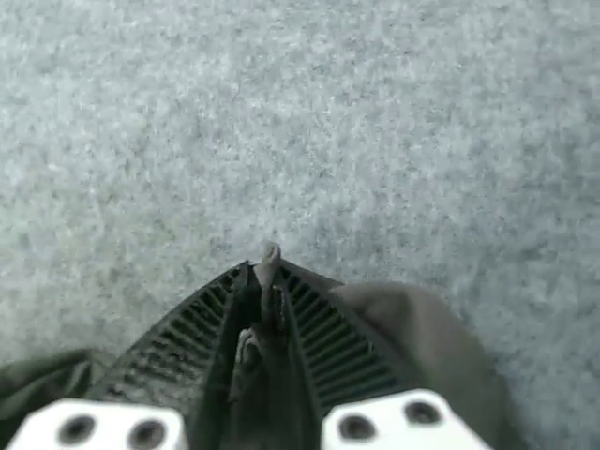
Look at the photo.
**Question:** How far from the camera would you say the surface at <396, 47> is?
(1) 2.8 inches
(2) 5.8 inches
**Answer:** (2)

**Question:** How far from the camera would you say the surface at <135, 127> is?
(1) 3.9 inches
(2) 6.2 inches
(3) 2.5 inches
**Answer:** (2)

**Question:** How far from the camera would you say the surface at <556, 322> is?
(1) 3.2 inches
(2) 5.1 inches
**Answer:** (2)

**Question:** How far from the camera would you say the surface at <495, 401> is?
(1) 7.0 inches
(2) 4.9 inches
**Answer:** (2)

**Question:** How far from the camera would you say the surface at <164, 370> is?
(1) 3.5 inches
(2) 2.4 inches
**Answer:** (1)

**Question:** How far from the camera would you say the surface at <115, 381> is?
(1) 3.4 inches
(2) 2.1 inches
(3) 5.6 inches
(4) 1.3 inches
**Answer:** (1)

